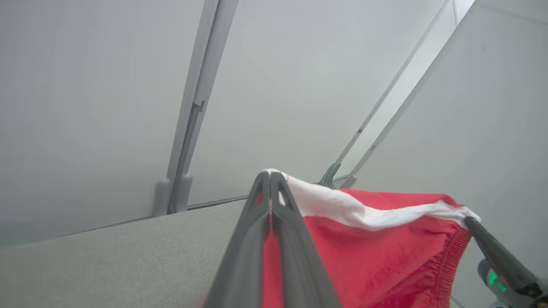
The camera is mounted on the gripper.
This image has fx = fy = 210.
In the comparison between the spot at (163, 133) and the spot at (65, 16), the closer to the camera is the spot at (65, 16).
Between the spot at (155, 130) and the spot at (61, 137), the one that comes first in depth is the spot at (61, 137).
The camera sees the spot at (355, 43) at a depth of 0.74 m.
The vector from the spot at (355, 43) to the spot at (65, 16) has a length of 0.78 m.
